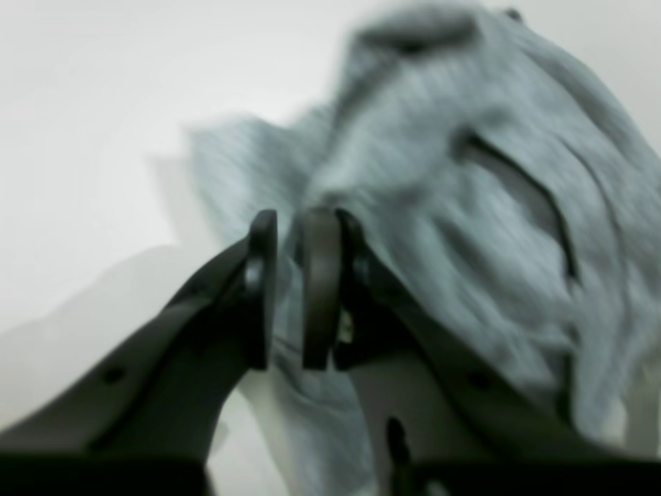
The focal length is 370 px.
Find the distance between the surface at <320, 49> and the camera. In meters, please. 0.18
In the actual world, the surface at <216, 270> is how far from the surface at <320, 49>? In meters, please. 0.14
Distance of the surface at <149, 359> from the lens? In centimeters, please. 6
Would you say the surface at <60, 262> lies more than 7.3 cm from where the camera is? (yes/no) yes
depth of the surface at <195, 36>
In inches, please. 6
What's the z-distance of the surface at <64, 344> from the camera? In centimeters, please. 14
